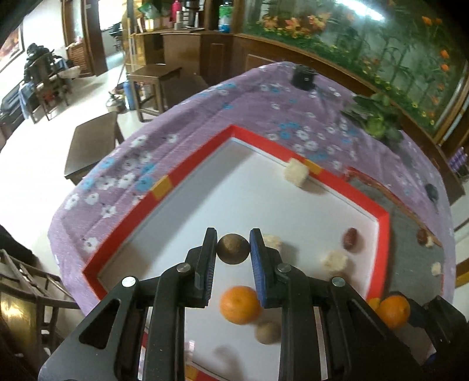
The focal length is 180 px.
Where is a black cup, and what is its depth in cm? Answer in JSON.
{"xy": [303, 76], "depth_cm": 38.8}
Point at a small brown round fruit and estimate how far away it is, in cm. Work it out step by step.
Location: (233, 249)
Endpoints: (227, 264), (239, 234)
Size in the image = √((239 - 227)² + (264 - 234)²) = 32 px
Actual size ≈ 2.2 cm
Distance from the camera = focal length × actual size / size in the image = 180 × 2.2 / 32 = 12.4 cm
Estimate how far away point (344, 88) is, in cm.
49.2
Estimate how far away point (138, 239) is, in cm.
16.3
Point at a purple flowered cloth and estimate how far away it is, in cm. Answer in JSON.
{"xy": [234, 103], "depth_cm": 32.4}
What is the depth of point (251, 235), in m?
0.115
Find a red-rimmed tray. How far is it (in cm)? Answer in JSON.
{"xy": [190, 173], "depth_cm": 21.2}
